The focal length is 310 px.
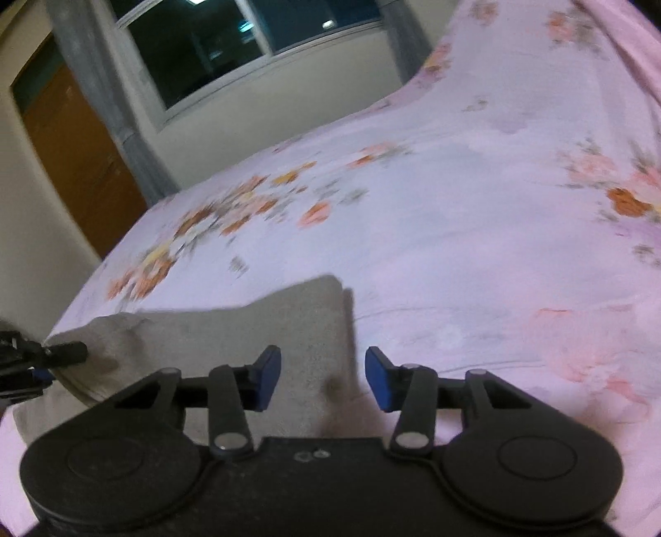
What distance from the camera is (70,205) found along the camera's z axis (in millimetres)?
1903

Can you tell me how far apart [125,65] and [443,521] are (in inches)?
96.69

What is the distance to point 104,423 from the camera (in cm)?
5.2

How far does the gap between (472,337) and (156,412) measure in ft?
0.651

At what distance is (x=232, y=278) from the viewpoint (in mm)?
404

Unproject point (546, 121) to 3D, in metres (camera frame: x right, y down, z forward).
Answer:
(0.341, -0.245, 0.336)

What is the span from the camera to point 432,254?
0.281 m

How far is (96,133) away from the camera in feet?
5.264

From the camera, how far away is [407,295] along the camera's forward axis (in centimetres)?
25.7

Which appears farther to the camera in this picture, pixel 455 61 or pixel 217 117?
pixel 217 117

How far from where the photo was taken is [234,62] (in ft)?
5.044

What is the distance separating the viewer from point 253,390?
0.317ft

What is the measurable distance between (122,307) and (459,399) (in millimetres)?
621

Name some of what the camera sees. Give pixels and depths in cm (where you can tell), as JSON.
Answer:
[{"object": "folded grey knit pants", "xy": [256, 331], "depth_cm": 25.5}, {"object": "brown wooden door", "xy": [79, 153], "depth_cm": 166.9}, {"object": "window", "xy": [231, 46]}]

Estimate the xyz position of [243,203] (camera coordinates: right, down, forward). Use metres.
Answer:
(-0.181, -0.171, 0.655)

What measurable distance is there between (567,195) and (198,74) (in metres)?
2.114

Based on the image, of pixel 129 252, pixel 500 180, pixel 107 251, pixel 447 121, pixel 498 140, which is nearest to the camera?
pixel 500 180

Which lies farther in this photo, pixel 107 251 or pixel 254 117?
pixel 107 251
